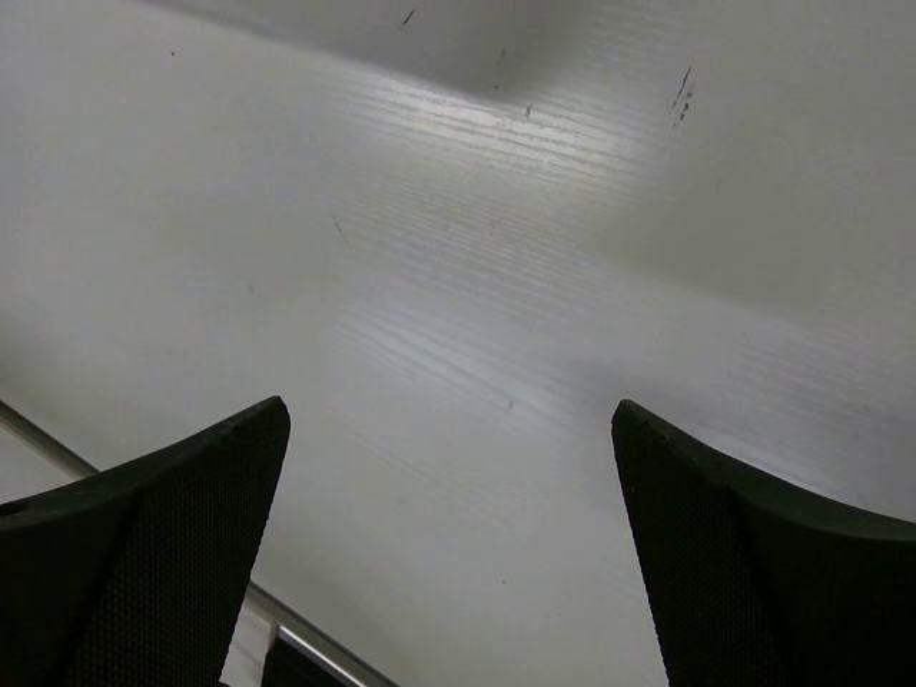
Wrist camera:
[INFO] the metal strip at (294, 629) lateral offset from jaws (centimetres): 10.8 to the left
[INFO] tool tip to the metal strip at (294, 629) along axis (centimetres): 0.7
